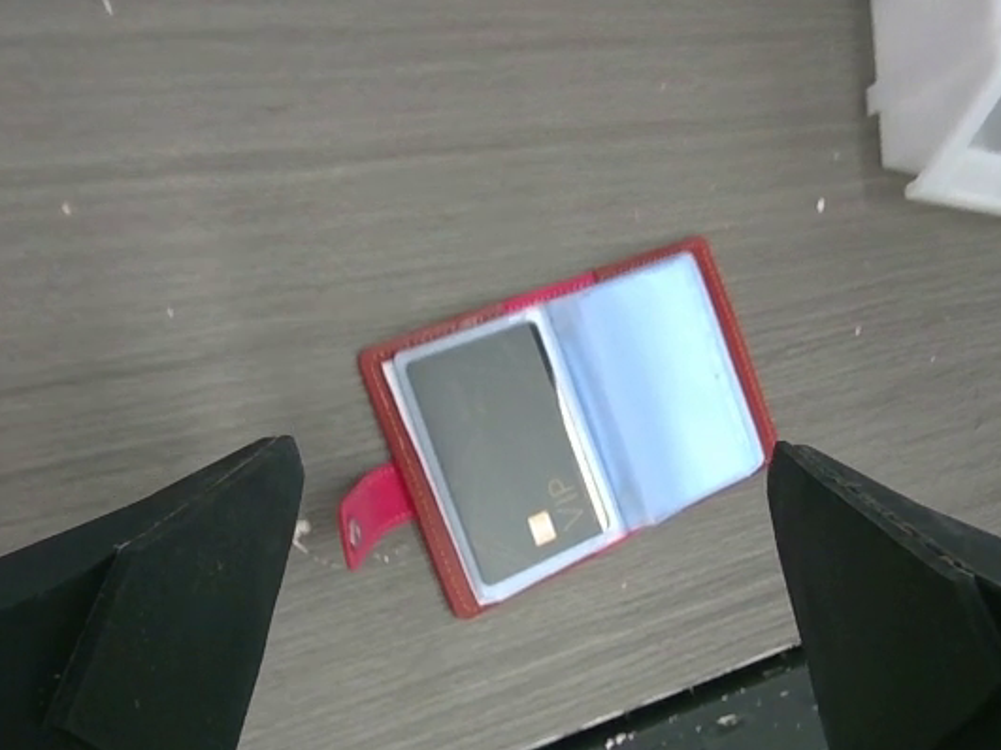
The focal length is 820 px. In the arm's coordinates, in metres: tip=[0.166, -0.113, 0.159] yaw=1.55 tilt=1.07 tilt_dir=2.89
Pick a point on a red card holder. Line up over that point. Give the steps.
Red card holder: at (394, 496)
Going straight down, the gripper lands at: (366, 469)
Error right in the image: about 0.010 m
Error up in the image: about -0.010 m
Image right, in the arm's axes = (cos(yaw), sin(yaw)) = (cos(1.55), sin(1.55)) = (0.021, 1.000)
Image up, in the arm's axes = (-sin(yaw), cos(yaw)) = (-1.000, 0.021)
Move = error right * image right + error up * image up = 0.010 * (0.021, 1.000) + (-0.010) * (-1.000, 0.021) = (0.010, 0.010) m
New position = tip + move = (0.166, -0.113) + (0.010, 0.010) = (0.176, -0.103) m
Length of the move = sqrt(0.010^2 + 0.010^2) = 0.014 m
Lined up to begin with (within 0.02 m)? 0.014 < 0.02, so yes
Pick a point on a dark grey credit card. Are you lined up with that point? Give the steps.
Dark grey credit card: at (483, 383)
Going straight down, the gripper lands at: (366, 469)
Error right in the image: about 0.041 m
Error up in the image: about 0.032 m
Image right, in the arm's axes = (cos(yaw), sin(yaw)) = (cos(1.55), sin(1.55)) = (0.021, 1.000)
Image up, in the arm's axes = (-sin(yaw), cos(yaw)) = (-1.000, 0.021)
Move = error right * image right + error up * image up = 0.041 * (0.021, 1.000) + 0.032 * (-1.000, 0.021) = (-0.031, 0.042) m
New position = tip + move = (0.166, -0.113) + (-0.031, 0.042) = (0.135, -0.071) m
Length of the move = sqrt((-0.031)^2 + 0.042^2) = 0.052 m
Lined up (within 0.02 m)? 0.052 >= 0.02, so no
